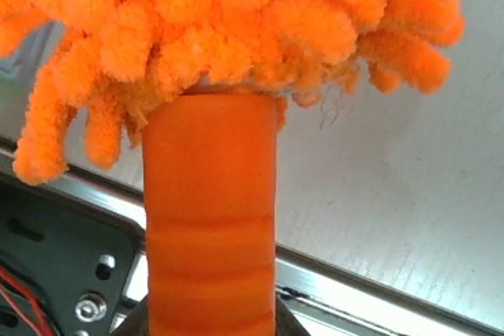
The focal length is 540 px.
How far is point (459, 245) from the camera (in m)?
0.211
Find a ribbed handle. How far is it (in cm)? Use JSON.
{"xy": [208, 142], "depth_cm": 8.4}
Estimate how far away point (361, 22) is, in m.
0.079
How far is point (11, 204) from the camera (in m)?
0.214
